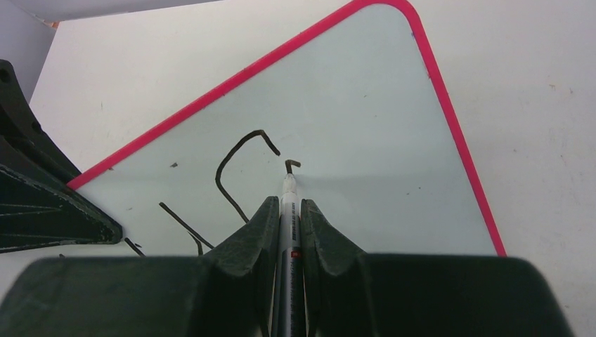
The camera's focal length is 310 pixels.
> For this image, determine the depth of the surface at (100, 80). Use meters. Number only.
0.538
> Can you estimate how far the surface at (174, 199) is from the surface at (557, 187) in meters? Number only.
0.346
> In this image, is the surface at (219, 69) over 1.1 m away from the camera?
No
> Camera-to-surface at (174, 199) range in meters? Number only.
0.195
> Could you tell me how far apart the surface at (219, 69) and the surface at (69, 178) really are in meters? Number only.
0.317
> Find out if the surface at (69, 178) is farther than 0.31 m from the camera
No
